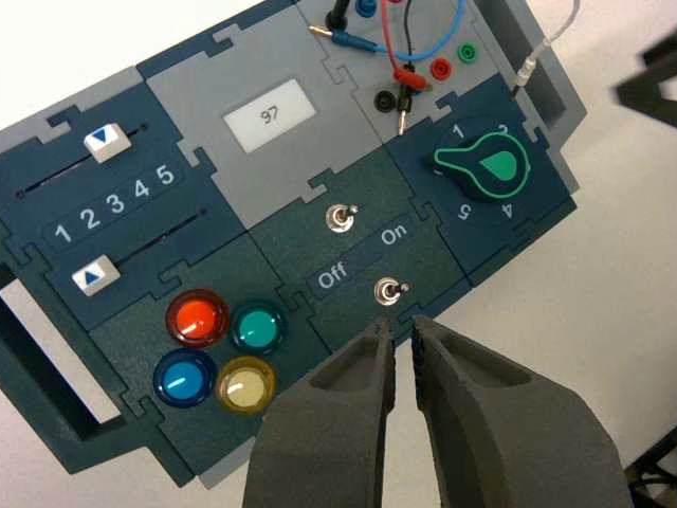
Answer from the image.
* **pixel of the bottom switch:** [387, 291]
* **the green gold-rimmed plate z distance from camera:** Green gold-rimmed plate not visible.
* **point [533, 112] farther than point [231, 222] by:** 1.6 in.
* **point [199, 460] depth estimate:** 10.4 in.
